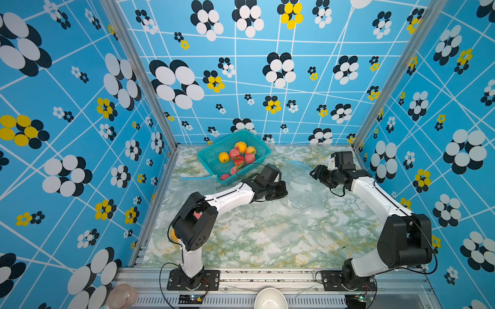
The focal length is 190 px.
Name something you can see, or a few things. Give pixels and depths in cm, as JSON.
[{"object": "yellow round peach", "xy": [224, 157], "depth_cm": 110.2}]
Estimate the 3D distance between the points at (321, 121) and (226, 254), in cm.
88.8
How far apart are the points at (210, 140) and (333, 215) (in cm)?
85.1
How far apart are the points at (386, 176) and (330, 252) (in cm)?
51.4
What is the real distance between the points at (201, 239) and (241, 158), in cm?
64.2
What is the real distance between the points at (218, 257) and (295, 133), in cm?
82.7
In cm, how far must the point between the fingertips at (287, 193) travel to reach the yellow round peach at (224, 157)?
43.3
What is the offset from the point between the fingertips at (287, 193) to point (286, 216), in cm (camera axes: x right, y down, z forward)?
0.1, 11.9, 4.3
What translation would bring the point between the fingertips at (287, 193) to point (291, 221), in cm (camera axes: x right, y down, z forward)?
2.7, 13.9, 2.9
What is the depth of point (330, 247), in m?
0.832
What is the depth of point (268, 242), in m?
0.851
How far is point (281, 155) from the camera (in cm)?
118.0
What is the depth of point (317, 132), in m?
1.199
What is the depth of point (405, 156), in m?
0.868
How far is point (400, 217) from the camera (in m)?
0.458
